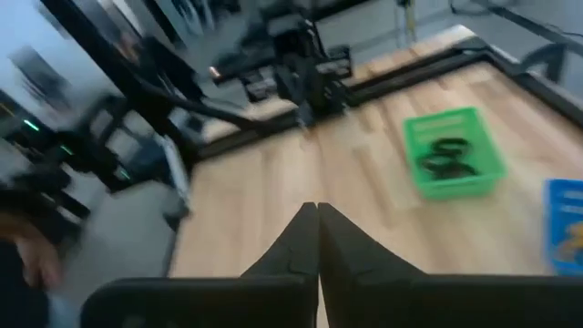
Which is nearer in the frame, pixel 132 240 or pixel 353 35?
pixel 132 240

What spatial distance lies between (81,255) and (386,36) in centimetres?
305.1

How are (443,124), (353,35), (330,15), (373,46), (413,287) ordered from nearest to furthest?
(413,287) → (443,124) → (330,15) → (373,46) → (353,35)

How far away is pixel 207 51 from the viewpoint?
12.201ft

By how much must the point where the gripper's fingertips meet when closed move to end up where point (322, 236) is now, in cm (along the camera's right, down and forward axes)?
(-0.1, 0.1, -2.7)

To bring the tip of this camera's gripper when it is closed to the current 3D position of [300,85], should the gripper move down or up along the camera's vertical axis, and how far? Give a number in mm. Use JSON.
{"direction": "up", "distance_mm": 148}

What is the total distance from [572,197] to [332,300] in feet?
1.405

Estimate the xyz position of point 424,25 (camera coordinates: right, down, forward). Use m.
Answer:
(1.197, -1.224, 2.564)

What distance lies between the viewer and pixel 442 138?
0.521 meters

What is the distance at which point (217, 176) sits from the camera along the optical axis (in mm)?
719

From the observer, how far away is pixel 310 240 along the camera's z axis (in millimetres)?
74

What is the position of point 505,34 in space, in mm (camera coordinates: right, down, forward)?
(1528, -927, 2057)

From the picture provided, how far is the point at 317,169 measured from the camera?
602mm

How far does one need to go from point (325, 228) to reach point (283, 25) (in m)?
0.437

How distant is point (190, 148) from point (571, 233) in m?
0.736

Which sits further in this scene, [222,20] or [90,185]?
[222,20]

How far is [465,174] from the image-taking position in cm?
46.0

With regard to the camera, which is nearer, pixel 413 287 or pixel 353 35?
pixel 413 287

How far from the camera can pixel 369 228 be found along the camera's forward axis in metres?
0.468

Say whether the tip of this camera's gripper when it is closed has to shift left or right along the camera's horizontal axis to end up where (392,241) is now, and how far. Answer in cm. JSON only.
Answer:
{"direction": "right", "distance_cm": 14.4}

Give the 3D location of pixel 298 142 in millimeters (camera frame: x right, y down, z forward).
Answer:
(23, -53, 687)

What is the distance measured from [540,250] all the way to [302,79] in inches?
15.41

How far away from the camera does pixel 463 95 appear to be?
1.932ft

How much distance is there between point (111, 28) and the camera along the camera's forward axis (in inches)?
173.65

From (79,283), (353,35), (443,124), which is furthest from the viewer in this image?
(353,35)

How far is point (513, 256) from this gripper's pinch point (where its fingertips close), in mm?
384

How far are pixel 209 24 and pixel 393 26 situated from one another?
232.5 cm
